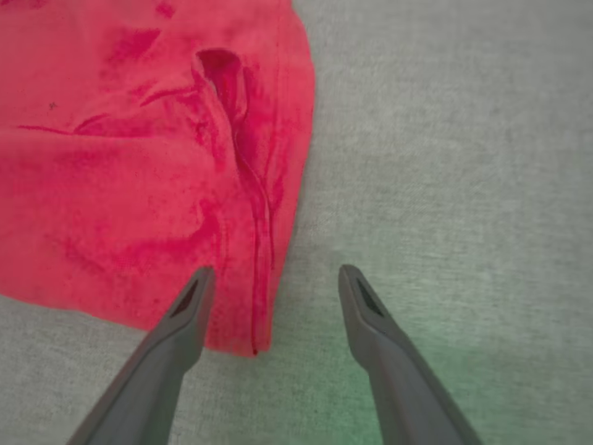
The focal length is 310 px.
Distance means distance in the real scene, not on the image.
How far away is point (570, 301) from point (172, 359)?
0.139 m

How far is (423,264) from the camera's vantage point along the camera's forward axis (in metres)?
0.124

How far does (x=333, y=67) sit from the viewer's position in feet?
0.517

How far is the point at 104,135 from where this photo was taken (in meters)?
0.140

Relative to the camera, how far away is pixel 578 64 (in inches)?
6.07

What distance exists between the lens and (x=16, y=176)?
13.8 cm

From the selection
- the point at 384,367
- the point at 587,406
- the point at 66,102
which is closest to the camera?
the point at 384,367

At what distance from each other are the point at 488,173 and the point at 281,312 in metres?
0.104

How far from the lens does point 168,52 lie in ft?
0.512

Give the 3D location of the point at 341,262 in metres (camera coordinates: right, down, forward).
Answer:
(0.018, 0.016, 0.125)

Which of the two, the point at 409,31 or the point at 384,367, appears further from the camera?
the point at 409,31

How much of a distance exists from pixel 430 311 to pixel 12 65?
26.8 cm

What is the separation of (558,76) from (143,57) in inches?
8.26

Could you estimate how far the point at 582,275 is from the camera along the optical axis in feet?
0.395

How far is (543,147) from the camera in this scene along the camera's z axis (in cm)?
13.8

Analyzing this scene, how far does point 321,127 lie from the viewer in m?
0.145

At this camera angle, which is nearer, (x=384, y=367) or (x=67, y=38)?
(x=384, y=367)

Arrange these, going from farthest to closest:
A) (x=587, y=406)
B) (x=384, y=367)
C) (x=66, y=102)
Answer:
(x=66, y=102), (x=587, y=406), (x=384, y=367)

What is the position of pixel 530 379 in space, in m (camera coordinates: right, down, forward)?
(0.082, 0.055, 0.112)

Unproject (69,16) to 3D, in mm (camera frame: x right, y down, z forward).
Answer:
(-144, -132, 176)

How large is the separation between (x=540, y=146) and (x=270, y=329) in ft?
0.455

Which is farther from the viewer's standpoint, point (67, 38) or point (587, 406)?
point (67, 38)

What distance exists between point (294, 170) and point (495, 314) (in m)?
0.095
